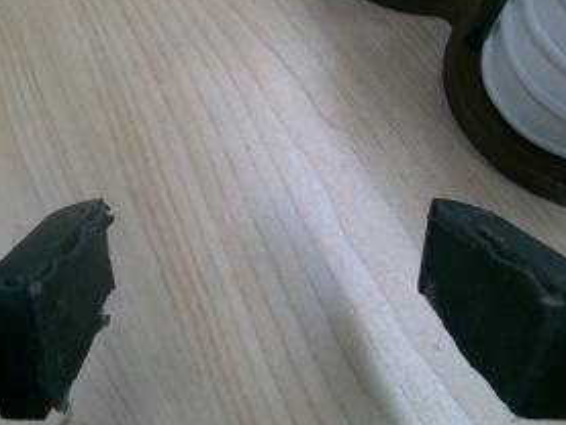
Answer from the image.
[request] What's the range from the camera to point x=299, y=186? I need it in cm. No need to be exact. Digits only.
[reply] 17
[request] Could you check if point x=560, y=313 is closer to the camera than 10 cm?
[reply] Yep
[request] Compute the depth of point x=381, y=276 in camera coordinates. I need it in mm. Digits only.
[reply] 157
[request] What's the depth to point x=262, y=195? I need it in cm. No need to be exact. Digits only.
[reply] 17
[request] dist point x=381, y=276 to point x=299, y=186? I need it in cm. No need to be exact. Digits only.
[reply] 4
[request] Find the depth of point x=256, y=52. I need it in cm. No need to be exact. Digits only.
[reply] 19
